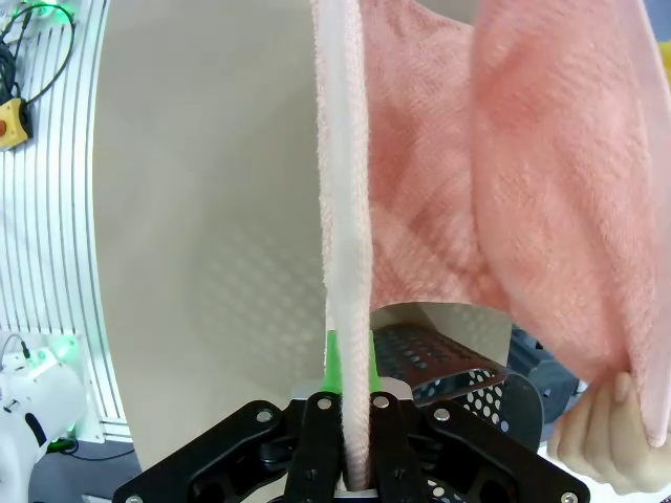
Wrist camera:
| point (129, 380) z distance from camera | 472mm. |
| far object point (88, 144) vs point (101, 78) | Point (88, 144). |
| less depth (point (300, 170) vs point (47, 243)) | Point (300, 170). |
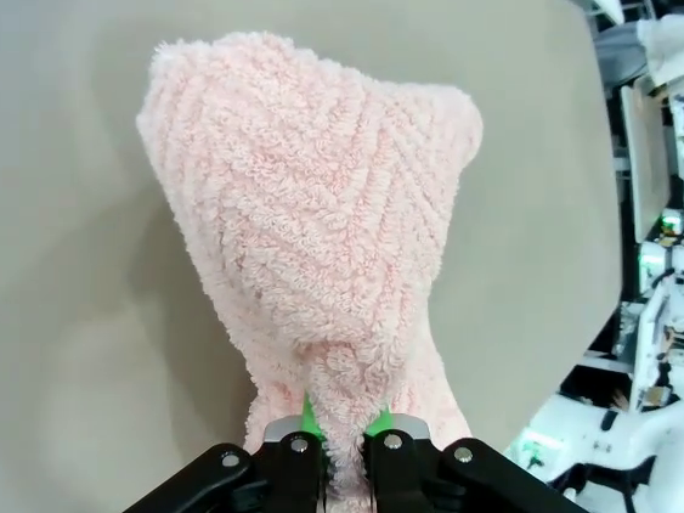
| point (278, 253) z distance from camera | 116mm. |
| far object point (203, 293) vs the towel at (312, 230) | Point (203, 293). |
| less depth (point (246, 235) vs point (57, 215)) | Point (246, 235). |
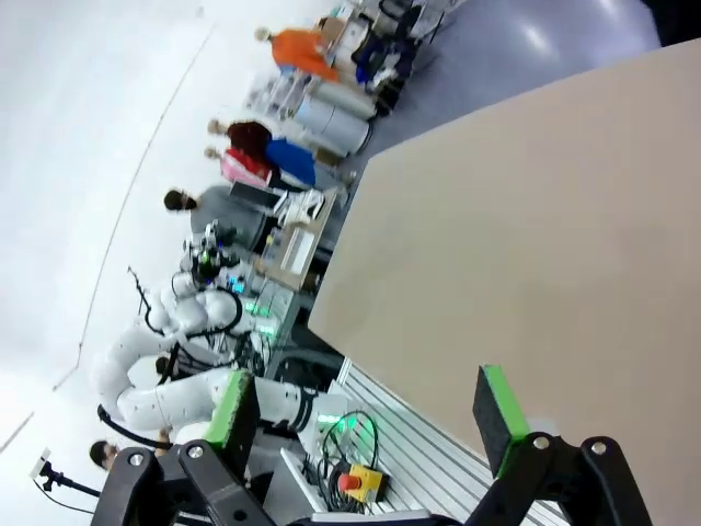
| the beige counter at (547, 240) z distance from camera | 499mm. |
| far object point (484, 24) vs point (536, 68) | Point (484, 24). |
| less depth (point (347, 376) vs point (78, 183)) | Point (347, 376). |
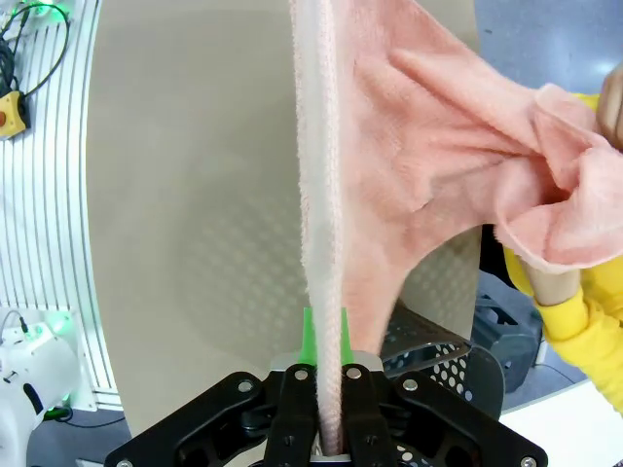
| the towel at (409, 165) z distance from camera | 414mm. |
| far object point (201, 108) vs point (91, 356) | Point (91, 356). |
| less depth (point (133, 316) vs point (574, 319)) | Point (574, 319). |
